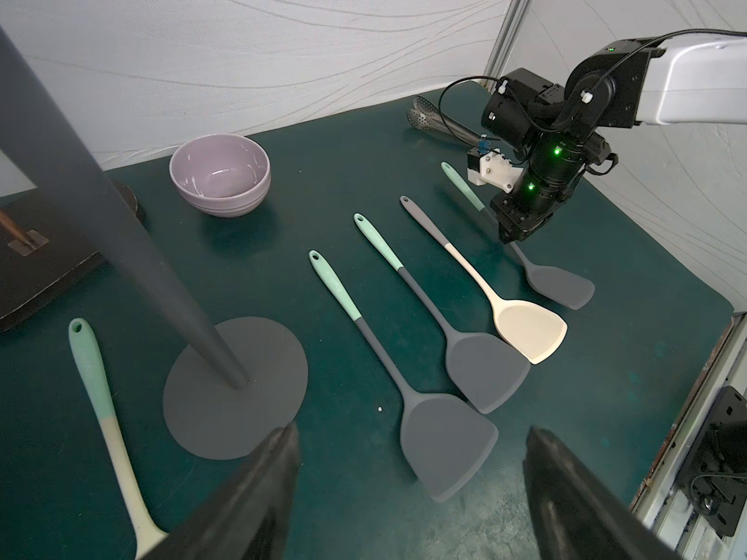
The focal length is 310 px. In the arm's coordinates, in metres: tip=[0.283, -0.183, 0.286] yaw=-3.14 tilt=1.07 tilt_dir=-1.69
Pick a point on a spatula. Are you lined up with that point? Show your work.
Spatula: pixel (449, 438)
Where the gripper would land if lowered straight down: (351, 481)
Offset right in the picture ~ 0.098 m
Offset up in the picture ~ 0.036 m
Picture right, in the arm's axes = (cos(yaw), sin(yaw)) = (cos(-3.14), sin(-3.14)) = (-1.000, -0.002)
Picture up, in the arm's axes = (-sin(yaw), cos(yaw)) = (0.002, -1.000)
Move = offset right * picture right + offset up * picture up = 0.098 * (-1.000, -0.002) + 0.036 * (0.002, -1.000) = (-0.098, -0.036) m
Goal = tip + move = (0.283, -0.183) + (-0.098, -0.036) = (0.185, -0.219) m
Distance to move = sqrt((-0.098)**2 + (-0.036)**2) = 0.104 m
Lined up (within 0.02 m)? 0.104 >= 0.02, so no
